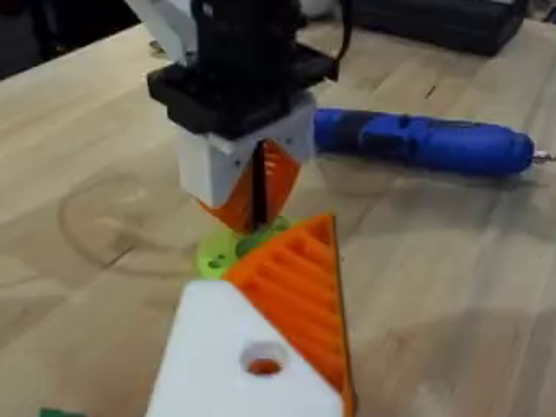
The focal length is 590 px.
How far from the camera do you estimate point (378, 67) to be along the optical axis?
2.392ft

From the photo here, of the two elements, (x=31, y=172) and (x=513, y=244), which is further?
(x=31, y=172)

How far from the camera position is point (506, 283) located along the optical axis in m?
0.411

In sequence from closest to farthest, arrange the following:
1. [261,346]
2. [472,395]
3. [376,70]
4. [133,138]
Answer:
[261,346], [472,395], [133,138], [376,70]

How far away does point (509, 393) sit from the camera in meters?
0.336

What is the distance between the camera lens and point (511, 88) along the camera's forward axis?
0.675 meters

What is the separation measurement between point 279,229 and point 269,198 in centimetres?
3.8

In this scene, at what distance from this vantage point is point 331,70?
369 millimetres

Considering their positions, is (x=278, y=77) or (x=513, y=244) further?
(x=513, y=244)

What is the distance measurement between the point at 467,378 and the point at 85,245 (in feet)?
0.944

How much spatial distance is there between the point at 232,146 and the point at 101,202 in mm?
206

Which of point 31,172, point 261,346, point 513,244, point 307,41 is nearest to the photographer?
point 261,346

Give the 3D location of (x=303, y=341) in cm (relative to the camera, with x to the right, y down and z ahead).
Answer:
(0.7, 3.3, 14.4)

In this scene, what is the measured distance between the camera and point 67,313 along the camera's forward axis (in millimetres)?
398

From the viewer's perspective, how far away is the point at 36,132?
596 millimetres

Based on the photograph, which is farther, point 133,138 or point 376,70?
point 376,70

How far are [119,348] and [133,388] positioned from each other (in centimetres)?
3.4

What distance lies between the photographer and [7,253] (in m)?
0.448

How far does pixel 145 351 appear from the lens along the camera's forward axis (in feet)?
1.217

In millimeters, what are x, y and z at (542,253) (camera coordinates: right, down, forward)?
(204, 35, 437)

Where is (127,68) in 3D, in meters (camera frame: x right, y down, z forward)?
(-0.176, -0.165, 0.723)

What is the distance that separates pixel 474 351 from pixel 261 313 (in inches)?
10.12

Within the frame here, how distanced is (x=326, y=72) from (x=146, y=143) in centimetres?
26.2
